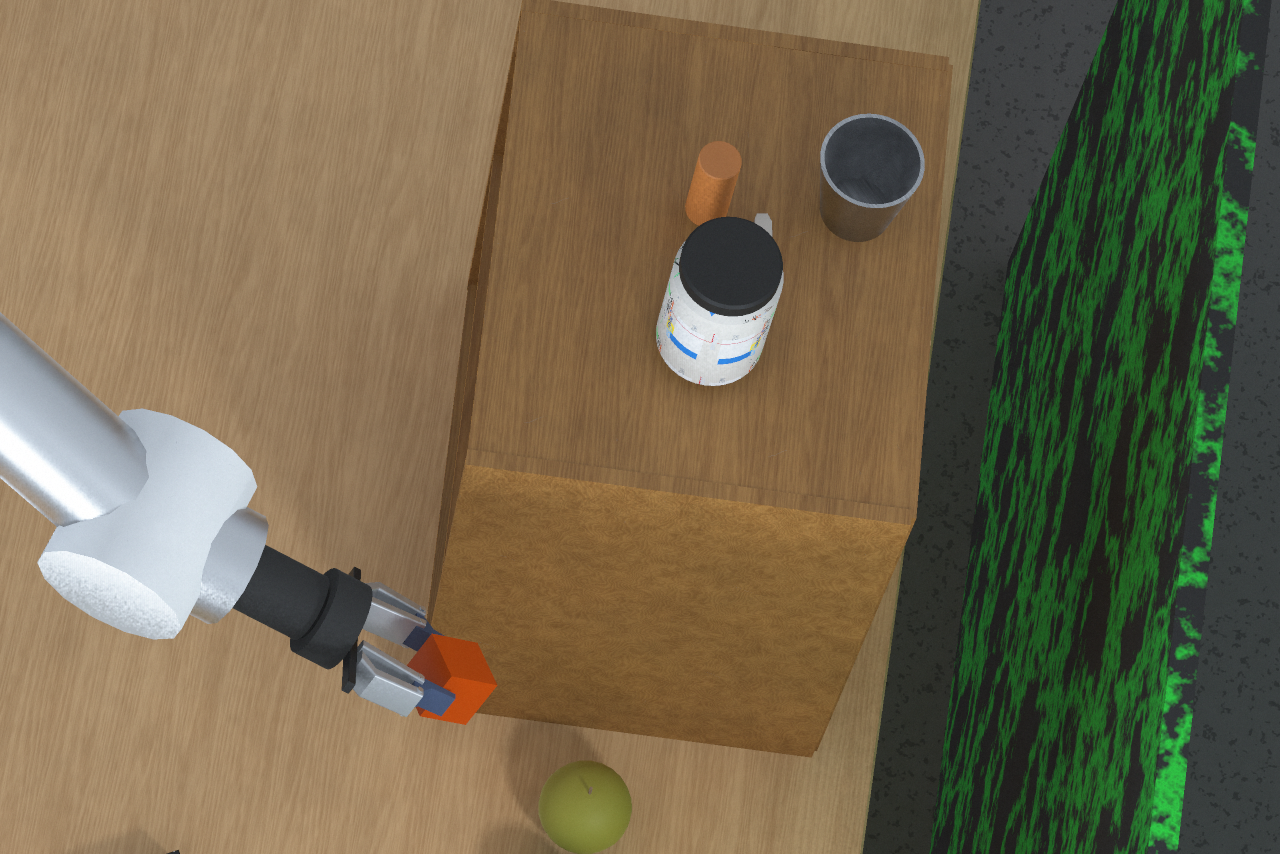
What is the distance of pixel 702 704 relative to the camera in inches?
148.65

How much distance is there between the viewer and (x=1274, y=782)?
469.2 centimetres

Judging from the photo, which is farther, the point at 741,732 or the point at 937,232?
the point at 741,732

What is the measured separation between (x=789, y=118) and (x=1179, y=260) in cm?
36.3

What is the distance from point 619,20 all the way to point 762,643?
0.469 m

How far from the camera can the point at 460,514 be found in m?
3.491

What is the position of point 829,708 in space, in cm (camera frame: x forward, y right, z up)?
(375.8, 14.3, -21.2)

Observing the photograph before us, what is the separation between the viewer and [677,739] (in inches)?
151.49

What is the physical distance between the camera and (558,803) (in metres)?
3.755

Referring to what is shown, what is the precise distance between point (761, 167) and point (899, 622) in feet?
4.100

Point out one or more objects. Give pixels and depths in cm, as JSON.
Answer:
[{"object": "cube", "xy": [455, 675], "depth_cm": 341.3}, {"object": "cylinder", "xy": [713, 182], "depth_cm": 344.2}]

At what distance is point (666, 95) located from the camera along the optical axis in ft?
11.631

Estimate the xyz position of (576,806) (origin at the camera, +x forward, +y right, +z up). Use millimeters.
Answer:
(3750, -48, -285)

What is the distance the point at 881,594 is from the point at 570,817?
1.116 ft

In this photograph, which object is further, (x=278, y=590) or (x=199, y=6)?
(x=199, y=6)

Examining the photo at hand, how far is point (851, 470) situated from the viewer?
344.3cm

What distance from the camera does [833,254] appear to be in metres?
3.509

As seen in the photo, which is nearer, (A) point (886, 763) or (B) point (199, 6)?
(B) point (199, 6)
